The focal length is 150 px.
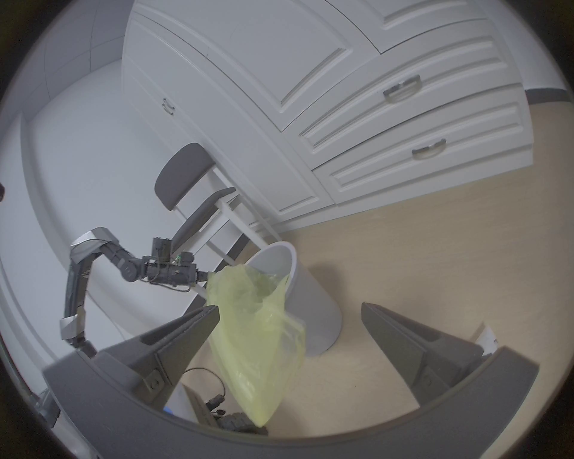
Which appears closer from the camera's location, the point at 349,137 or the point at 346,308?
the point at 346,308

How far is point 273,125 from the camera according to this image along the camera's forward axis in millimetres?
498

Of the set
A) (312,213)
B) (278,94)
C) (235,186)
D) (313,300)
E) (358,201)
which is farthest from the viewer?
(235,186)

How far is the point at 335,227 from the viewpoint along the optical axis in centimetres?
67.8

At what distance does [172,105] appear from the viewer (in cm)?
57.3

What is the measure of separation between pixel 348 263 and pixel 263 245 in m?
0.296

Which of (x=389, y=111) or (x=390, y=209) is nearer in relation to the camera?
(x=389, y=111)

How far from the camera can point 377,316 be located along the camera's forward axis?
0.235 ft

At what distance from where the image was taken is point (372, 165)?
1.470 ft

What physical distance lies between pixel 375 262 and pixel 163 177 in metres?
1.060

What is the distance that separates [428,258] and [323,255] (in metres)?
0.366

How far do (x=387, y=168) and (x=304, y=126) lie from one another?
0.999ft

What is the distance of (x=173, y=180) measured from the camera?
2.314 ft

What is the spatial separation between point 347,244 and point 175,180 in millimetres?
907

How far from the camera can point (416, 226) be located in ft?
1.251

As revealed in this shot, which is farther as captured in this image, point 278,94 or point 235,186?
point 235,186

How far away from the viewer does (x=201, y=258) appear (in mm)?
1151

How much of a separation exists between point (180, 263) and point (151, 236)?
902 millimetres

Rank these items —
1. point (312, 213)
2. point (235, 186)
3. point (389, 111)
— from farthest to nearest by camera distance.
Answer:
point (235, 186) > point (312, 213) > point (389, 111)

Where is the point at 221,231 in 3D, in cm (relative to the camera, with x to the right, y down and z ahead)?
(-56.8, 1.5, 129.5)

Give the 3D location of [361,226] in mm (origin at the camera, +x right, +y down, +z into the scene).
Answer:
(287, -14, 562)

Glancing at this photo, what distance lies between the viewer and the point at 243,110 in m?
0.488

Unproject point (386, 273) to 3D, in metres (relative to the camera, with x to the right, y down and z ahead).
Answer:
(0.265, 0.116, 0.363)
